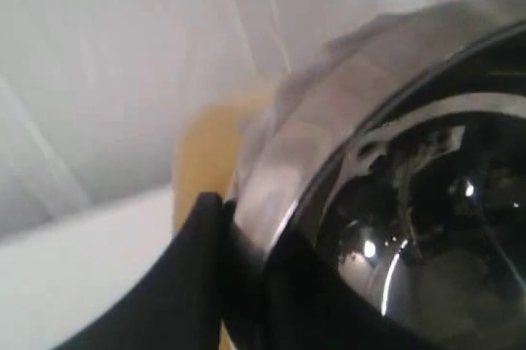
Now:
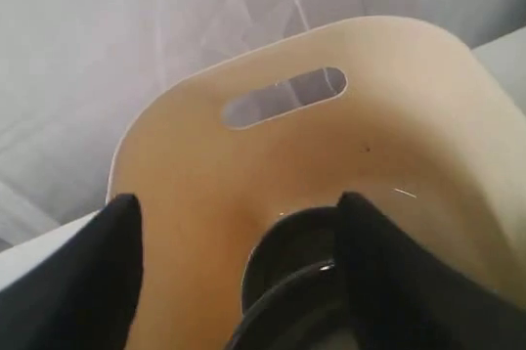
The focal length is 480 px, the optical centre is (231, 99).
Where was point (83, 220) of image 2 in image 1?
[124, 197]
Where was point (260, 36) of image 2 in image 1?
[262, 85]
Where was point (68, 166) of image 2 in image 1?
[115, 161]
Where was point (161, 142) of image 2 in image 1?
[200, 136]
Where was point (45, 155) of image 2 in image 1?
[102, 150]
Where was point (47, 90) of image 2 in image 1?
[116, 103]
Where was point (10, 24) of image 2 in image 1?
[106, 57]
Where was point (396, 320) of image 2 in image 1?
on the gripper
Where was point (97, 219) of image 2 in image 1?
on the gripper
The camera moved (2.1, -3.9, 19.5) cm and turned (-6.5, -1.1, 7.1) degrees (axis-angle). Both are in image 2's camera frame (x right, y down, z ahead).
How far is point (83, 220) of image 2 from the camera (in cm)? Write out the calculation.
Match in image 1: (124, 197)
Lens distortion: small
With the camera's turn undone = (124, 197) rotated by (6.5, 1.1, -7.1) degrees = (145, 153)
Disparity in y = 153 - 220 = -67 px
Pixels from centre = 153 - 99 = 54 px
Depth = (focal length * move down - pixels from centre * move ahead) / disparity = (480 * (-3.9) - 54 * 19.5) / (-67) = (-1872 - 1053) / (-67) = -2925 / (-67) = 43.7 cm
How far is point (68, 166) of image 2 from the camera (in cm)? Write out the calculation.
Match in image 1: (115, 161)
Lens distortion: small
With the camera's turn undone = (115, 161) rotated by (6.5, 1.1, -7.1) degrees = (131, 119)
Disparity in x = 131 - 68 = 63 px
Pixels from centre = 131 - 231 = -100 px
Depth = (focal length * move right - pixels from centre * move ahead) / disparity = (480 * 2.1 - (-100) * 19.5) / 63 = (1008 - (-1950)) / 63 = 2958 / 63 = 47.0 cm
